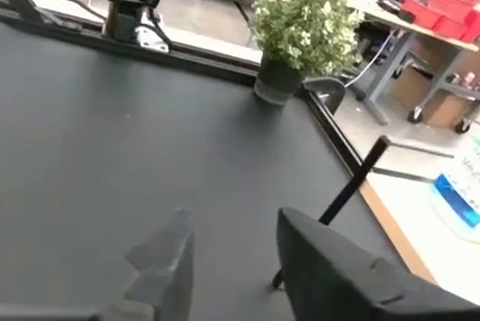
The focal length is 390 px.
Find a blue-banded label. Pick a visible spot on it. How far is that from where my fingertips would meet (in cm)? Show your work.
Where the fingertips would meet: pixel (235, 222), depth ~ 10.9 cm
Blue-banded label: pixel (461, 207), depth ~ 26.4 cm
Ahead = object depth - fingertip depth = 26.4 - 10.9 = 15.5 cm
Right of the fingertips ~ 17.0 cm
Down from the fingertips ~ 1.7 cm
Distance = sqrt(ahead**2 + right**2 + down**2) = sqrt(15.5**2 + 17.0**2 + 1.7**2) = 23.1 cm
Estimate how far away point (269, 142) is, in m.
0.58
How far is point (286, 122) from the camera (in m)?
0.66
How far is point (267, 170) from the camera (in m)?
0.53
